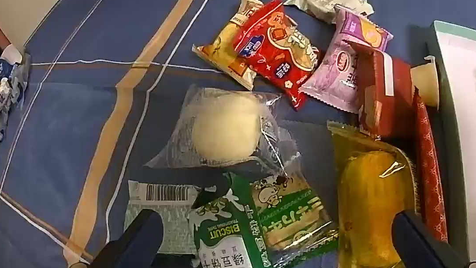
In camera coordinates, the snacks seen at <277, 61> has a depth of 22.2 centimetres.
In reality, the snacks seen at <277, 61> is 5.0 centimetres wide.
